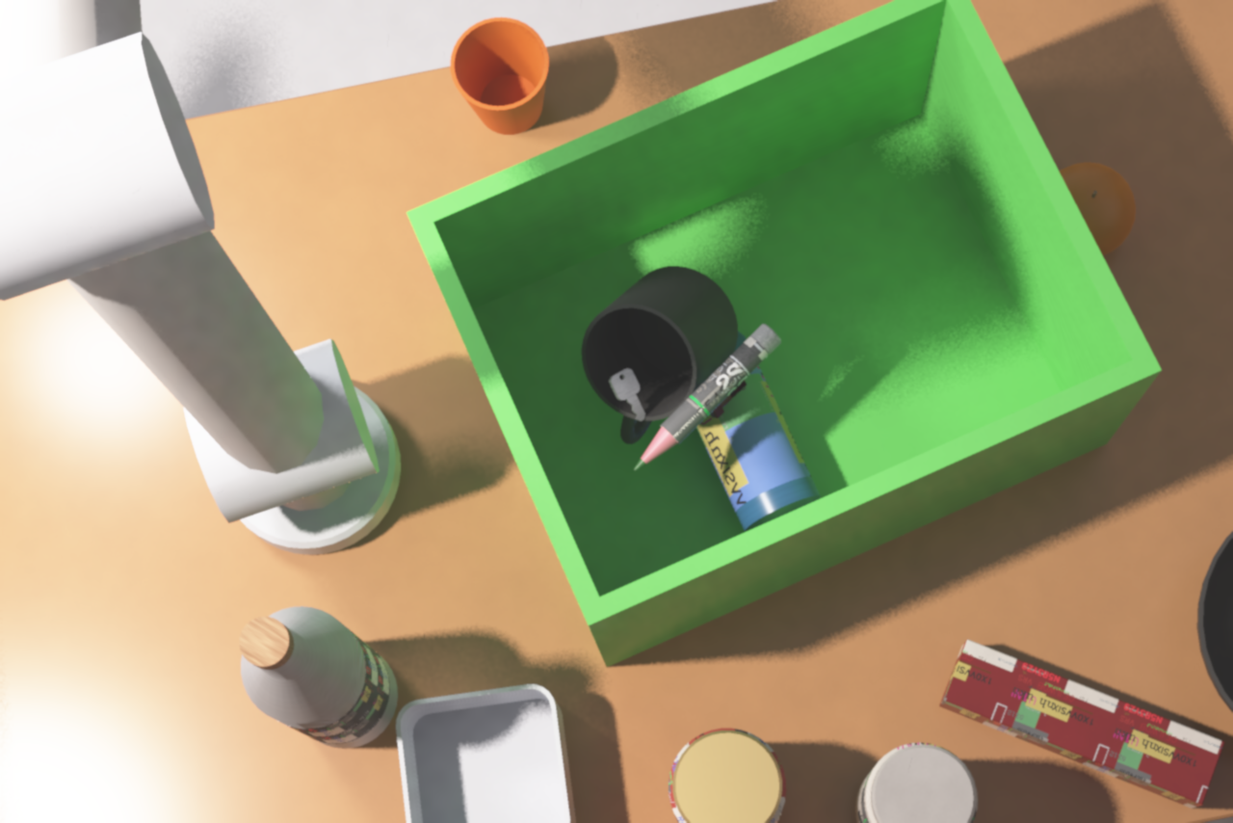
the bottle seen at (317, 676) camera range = 1.45 m.
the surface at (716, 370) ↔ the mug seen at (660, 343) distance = 0.09 m.
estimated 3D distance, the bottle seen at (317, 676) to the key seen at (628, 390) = 0.30 m.
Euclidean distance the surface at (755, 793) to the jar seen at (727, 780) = 0.02 m.
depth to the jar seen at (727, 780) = 1.52 m.
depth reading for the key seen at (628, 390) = 1.58 m.
